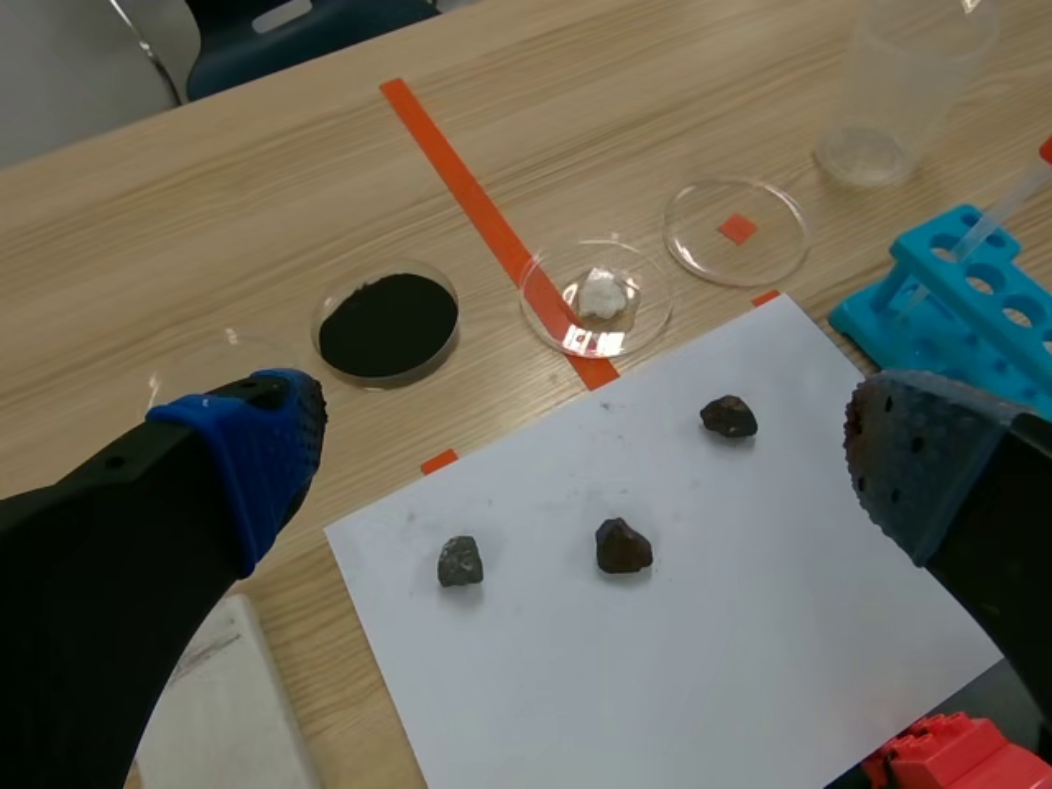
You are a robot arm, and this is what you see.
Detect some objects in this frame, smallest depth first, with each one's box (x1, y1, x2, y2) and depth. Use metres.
plastic pipette: [899, 138, 1052, 319], 0.258 m
blue test tube rack: [830, 205, 1052, 418], 0.289 m
dark rock: [437, 536, 483, 587], 0.296 m
dark rock: [595, 518, 653, 574], 0.298 m
white paper sheet: [327, 298, 998, 789], 0.308 m
dark rock: [700, 394, 758, 439], 0.330 m
clear plastic cup: [815, 0, 999, 186], 0.351 m
petri dish: [519, 238, 672, 358], 0.379 m
petri dish: [312, 260, 459, 390], 0.384 m
petri dish: [145, 327, 302, 411], 0.384 m
petri dish: [662, 176, 810, 286], 0.414 m
red plastic object: [718, 214, 758, 247], 0.414 m

